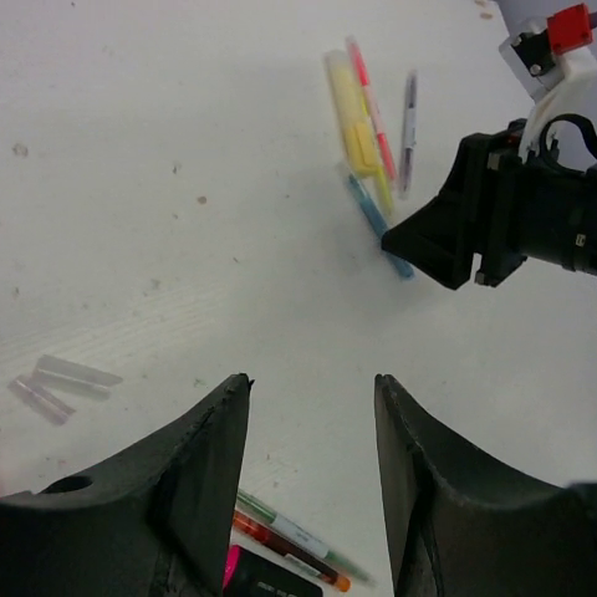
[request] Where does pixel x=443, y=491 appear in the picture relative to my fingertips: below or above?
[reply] below
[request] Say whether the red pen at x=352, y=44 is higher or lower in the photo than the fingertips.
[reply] higher
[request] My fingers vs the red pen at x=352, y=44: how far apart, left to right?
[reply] right: 1.9 cm
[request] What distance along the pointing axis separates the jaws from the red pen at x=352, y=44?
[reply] about 41.5 cm
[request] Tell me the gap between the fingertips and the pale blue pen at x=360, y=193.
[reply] about 30.1 cm
